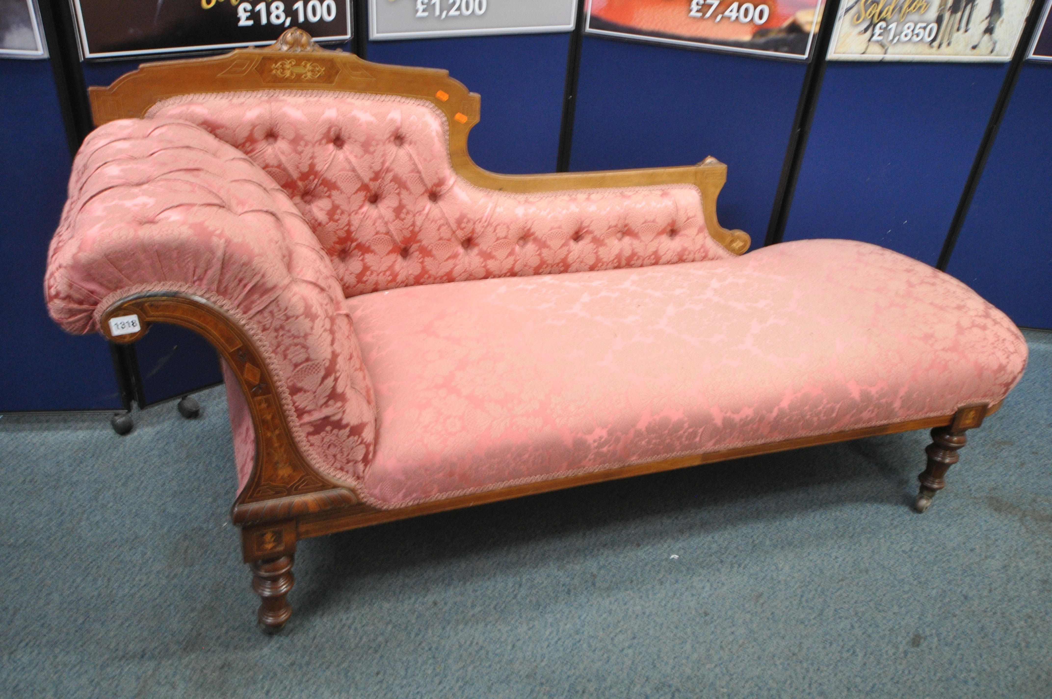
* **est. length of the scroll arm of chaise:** 1.9 feet.
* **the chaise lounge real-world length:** 5.8 feet.
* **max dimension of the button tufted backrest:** 4.0 feet.
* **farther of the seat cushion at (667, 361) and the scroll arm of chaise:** The seat cushion.
